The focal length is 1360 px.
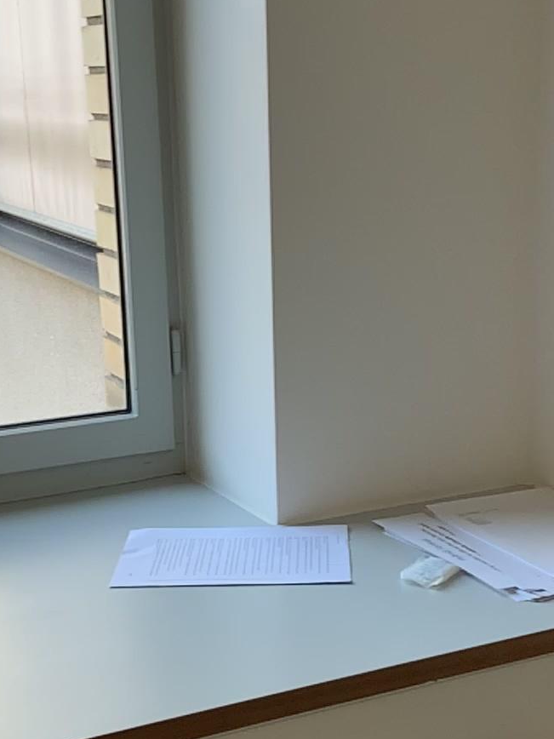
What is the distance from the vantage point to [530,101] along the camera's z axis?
1887mm

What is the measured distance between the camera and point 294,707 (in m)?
1.35

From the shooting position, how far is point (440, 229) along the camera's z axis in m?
1.87

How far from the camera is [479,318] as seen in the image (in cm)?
193

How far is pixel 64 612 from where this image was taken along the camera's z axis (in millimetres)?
1553

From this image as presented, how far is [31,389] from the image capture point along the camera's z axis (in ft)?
13.9

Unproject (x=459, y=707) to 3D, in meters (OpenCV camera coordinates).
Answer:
(0.20, 0.37, 1.47)

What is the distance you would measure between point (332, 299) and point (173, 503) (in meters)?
0.39

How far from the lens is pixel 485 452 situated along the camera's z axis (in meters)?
1.97

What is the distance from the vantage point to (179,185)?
2009mm

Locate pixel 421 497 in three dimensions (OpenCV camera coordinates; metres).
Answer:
(0.21, 0.18, 1.92)

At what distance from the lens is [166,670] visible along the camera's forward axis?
138cm

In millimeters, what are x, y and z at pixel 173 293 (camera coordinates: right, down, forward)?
(-158, -114, 2069)
